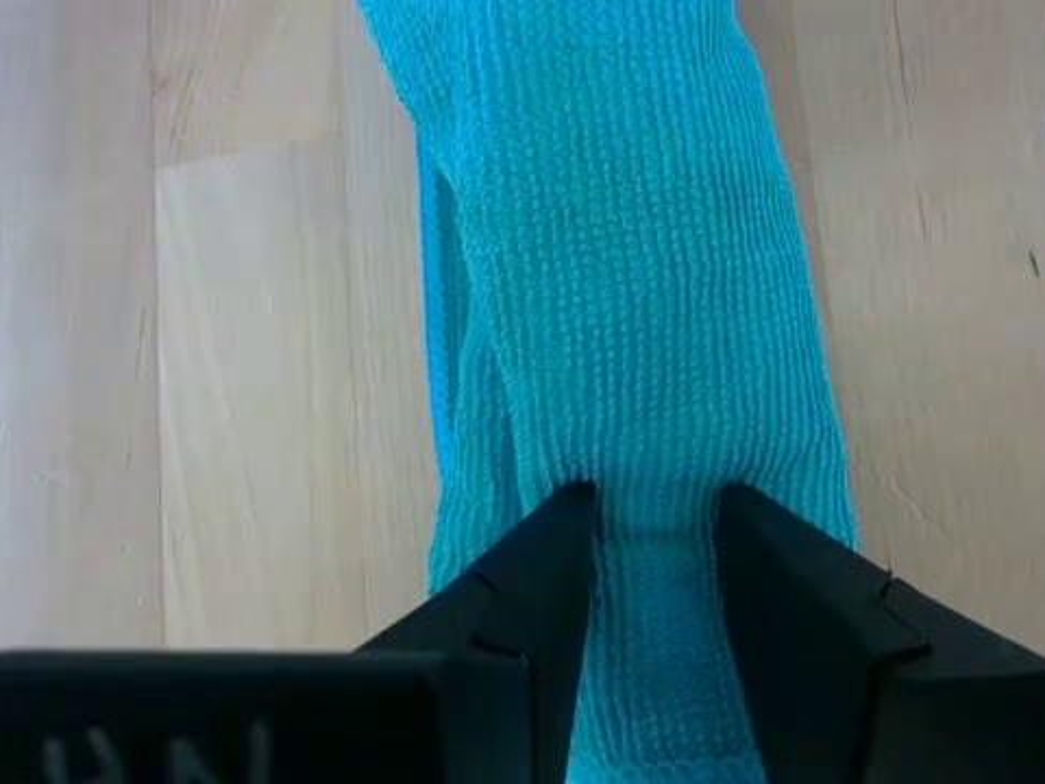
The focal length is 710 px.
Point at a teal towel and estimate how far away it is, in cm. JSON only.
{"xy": [628, 358], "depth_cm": 10.5}
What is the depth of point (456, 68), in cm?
11.3
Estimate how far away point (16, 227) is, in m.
0.164
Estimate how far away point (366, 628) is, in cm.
13.8
